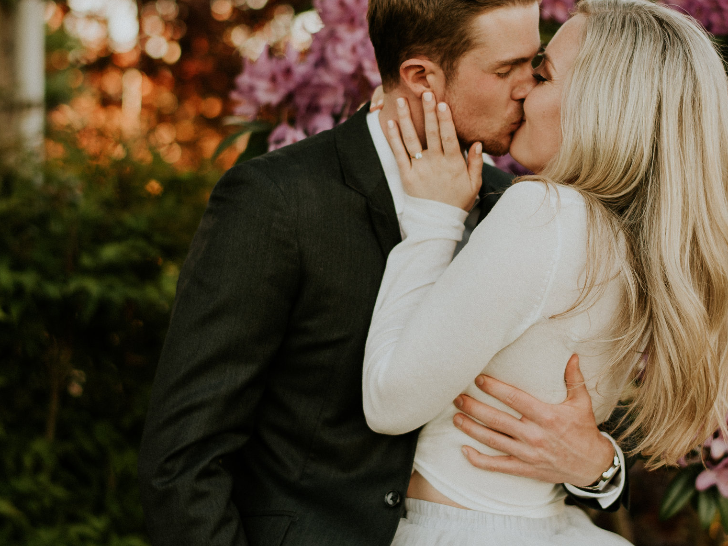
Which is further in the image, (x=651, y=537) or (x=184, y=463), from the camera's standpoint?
(x=651, y=537)

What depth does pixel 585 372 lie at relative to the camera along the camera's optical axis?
1661mm

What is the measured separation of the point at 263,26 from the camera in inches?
494

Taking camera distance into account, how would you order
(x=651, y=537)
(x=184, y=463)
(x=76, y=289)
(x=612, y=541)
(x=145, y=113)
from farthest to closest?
(x=145, y=113), (x=651, y=537), (x=76, y=289), (x=612, y=541), (x=184, y=463)

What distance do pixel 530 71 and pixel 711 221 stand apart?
56cm

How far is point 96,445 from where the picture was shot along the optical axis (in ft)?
10.1

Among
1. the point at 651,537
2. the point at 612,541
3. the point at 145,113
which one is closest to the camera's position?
the point at 612,541

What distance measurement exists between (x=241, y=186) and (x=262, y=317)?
27 cm

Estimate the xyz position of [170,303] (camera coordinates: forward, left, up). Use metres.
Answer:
(3.05, 0.72, -0.11)

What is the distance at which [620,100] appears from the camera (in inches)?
61.6

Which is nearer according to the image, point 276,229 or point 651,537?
point 276,229

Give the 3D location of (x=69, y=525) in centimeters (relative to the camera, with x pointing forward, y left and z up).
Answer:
(288, 101, -87)

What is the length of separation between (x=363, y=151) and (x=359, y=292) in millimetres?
332

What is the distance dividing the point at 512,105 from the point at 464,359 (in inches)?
27.6

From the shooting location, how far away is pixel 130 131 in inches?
137

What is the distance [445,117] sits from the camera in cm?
172

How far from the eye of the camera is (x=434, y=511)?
1728 millimetres

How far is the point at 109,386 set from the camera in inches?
123

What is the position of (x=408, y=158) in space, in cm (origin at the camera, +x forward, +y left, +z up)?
(171, -10, 25)

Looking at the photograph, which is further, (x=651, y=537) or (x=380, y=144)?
(x=651, y=537)

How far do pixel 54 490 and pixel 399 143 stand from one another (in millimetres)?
1932

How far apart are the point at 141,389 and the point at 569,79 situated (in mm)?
2167

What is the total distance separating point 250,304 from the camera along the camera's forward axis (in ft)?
5.09
